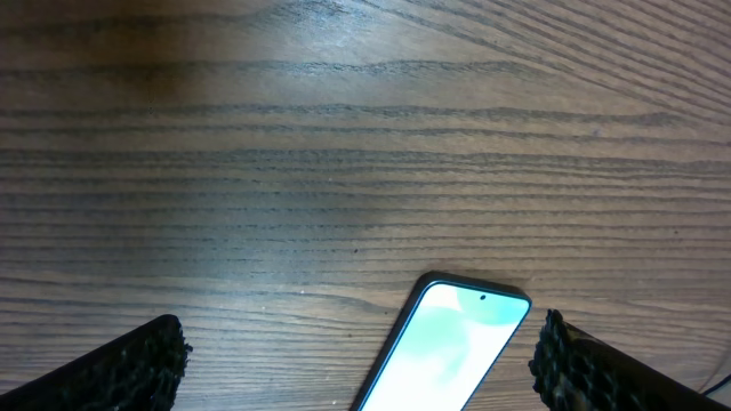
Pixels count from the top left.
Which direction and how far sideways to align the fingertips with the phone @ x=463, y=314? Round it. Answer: 0.05 metres to the right
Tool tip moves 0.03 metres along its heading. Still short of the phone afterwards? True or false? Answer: True
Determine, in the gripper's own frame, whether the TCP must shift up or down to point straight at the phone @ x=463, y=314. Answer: Down
